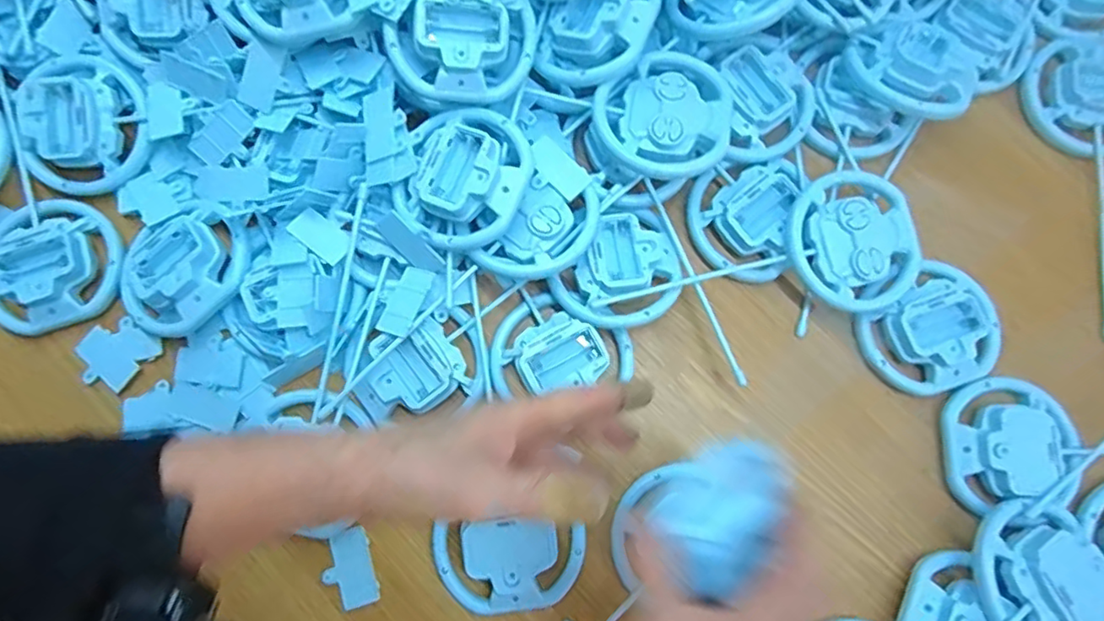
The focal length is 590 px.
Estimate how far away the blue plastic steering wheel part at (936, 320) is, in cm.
44.4
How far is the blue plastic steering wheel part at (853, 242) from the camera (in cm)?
44.8
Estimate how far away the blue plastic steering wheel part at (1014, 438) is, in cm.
42.4
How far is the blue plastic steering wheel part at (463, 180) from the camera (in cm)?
41.8
